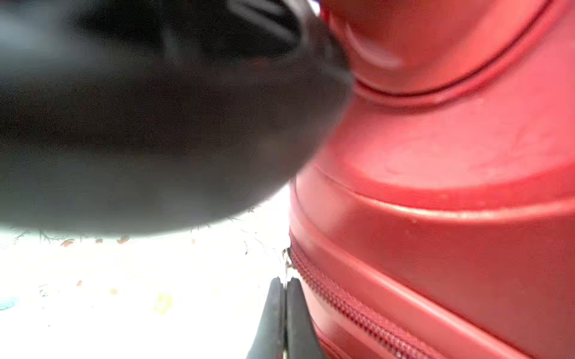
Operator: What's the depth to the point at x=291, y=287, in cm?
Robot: About 8.5 cm
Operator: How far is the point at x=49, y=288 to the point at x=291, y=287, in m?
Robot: About 0.253 m
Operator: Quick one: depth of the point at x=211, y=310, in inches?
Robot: About 7.2 in
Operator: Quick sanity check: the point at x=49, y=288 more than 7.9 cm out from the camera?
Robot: Yes
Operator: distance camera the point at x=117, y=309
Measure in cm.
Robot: About 17.9 cm
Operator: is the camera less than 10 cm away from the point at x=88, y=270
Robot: No
